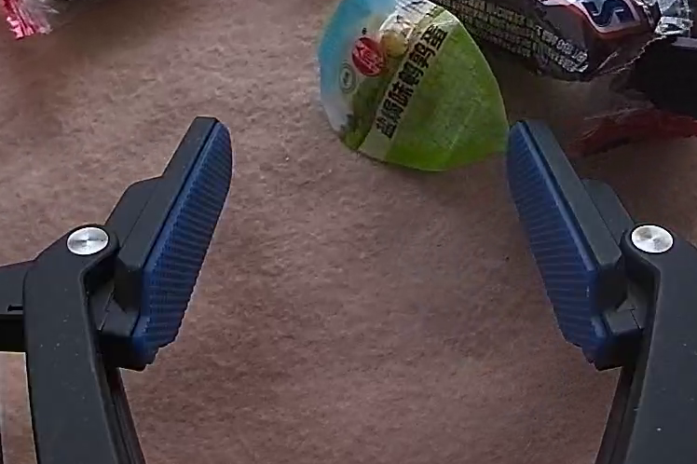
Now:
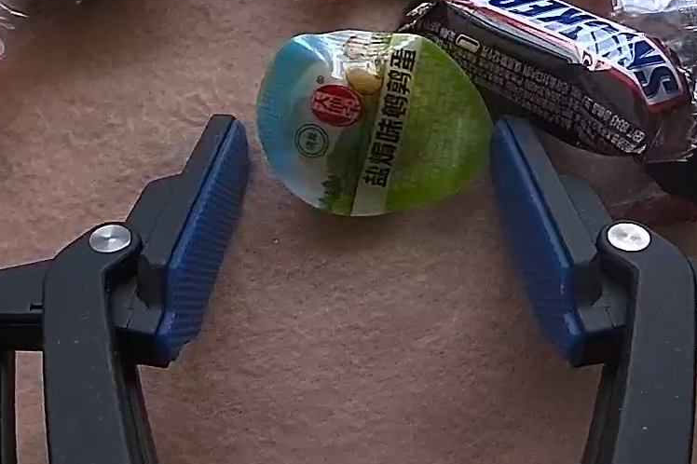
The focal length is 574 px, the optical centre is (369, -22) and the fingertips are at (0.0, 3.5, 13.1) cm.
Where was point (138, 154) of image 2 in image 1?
[167, 99]
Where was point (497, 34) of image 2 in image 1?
out of view
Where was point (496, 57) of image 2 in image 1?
out of view
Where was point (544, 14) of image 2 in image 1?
out of view
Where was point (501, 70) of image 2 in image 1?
[470, 10]
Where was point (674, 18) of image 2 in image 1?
out of view
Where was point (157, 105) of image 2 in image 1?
[182, 60]
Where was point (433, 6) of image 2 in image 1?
out of view
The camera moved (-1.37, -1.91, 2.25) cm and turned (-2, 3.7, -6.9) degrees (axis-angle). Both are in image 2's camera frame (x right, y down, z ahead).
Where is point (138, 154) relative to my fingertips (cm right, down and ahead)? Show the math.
Same point in image 1: (167, 99)
Lens distortion: too large to triangulate
Depth by eye ≈ 11.6 cm
Right of the camera ≈ -5.1 cm
Down from the camera ≈ 3.9 cm
From the fingertips = (right, down, depth) − fingertips = (-5.1, 3.9, 11.6) − (0.0, 3.5, 13.1) = (-5.1, 0.4, -1.5) cm
Would closing now pinch that exact spot? no
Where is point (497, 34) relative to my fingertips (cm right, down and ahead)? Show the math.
Same point in image 1: out of view, so can't triangulate
Depth by eye ≈ 11.9 cm
Right of the camera = (x − centre x) × depth ÷ focal length = (497 − 369) × 11.9 ÷ 574 = 2.7 cm
Down from the camera = (y − centre y) × depth ÷ focal length = (34 − (-22)) × 11.9 ÷ 574 = 1.2 cm
From the fingertips = (right, down, depth) − fingertips = (2.7, 1.2, 11.9) − (0.0, 3.5, 13.1) = (2.7, -2.3, -1.2) cm
Would closing now pinch that exact spot? no
